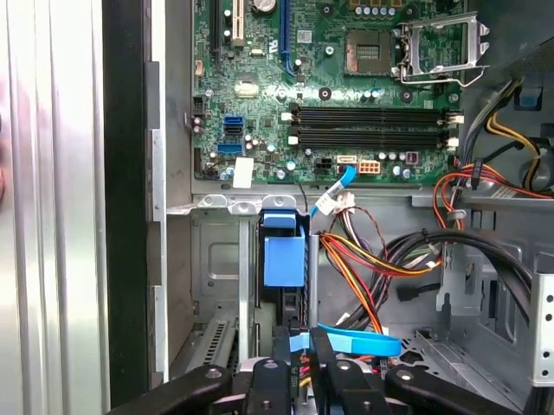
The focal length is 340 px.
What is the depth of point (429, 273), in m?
0.333
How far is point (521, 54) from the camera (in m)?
0.246
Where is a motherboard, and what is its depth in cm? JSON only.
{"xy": [300, 94], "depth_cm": 30.8}
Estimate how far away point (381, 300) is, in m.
0.272
